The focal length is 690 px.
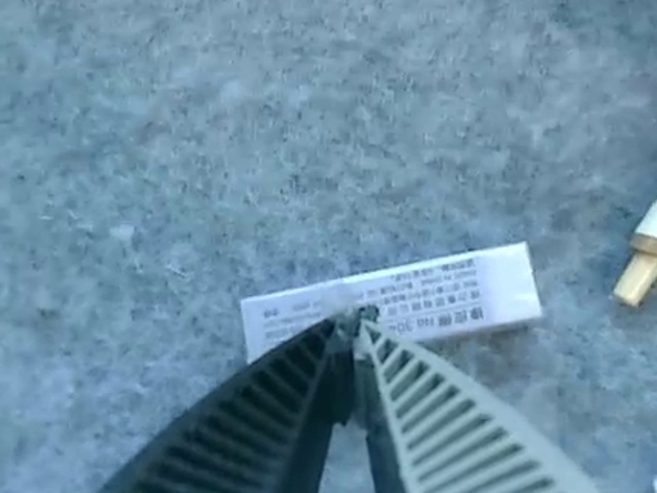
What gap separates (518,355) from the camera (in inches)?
5.69

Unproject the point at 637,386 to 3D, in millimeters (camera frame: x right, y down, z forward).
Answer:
(63, 28, 138)

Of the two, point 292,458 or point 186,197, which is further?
point 186,197

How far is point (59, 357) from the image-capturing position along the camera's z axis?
169mm

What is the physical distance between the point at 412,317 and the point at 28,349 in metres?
0.094

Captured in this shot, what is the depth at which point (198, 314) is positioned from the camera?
0.163 m

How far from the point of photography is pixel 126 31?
0.179m

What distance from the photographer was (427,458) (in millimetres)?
92

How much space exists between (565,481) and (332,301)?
0.066 metres

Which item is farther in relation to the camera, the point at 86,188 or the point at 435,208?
the point at 86,188

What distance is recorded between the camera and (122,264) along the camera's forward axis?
16.9 cm

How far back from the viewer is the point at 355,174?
0.159 m

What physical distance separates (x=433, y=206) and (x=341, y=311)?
0.033 m

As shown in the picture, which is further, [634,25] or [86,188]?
[86,188]

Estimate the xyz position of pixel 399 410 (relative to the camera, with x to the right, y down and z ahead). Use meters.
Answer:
(0.011, 0.024, 0.104)

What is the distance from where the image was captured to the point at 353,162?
0.524ft

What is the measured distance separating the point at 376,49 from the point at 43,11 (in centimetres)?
9.0
